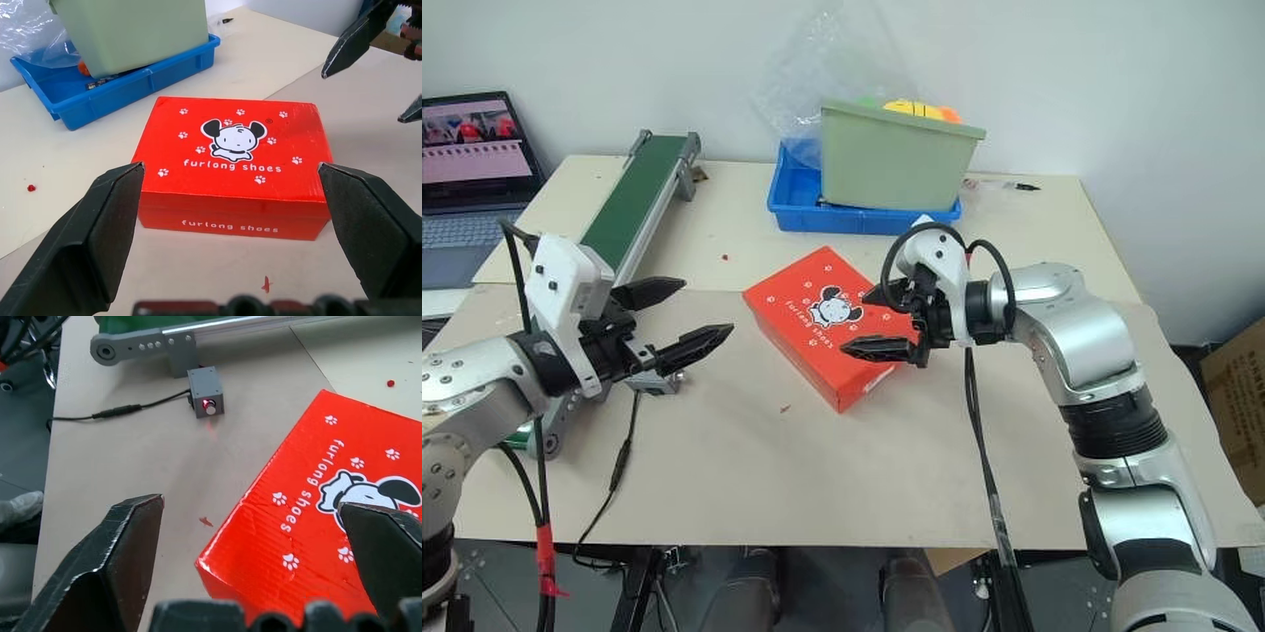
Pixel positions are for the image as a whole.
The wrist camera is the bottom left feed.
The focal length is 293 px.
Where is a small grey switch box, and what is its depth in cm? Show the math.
Pixel: (206, 390)
Edge pixels: (191, 394), (222, 389)
Size in the image = √((222 - 191)² + (394 - 389)²) = 31 px
Actual size ≈ 3.9 cm
Distance = focal length · actual size / size in the image = 293 · 3.9 / 31 = 36.9 cm
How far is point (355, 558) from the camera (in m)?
0.10
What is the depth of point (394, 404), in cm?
38.7
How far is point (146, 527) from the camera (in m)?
0.09
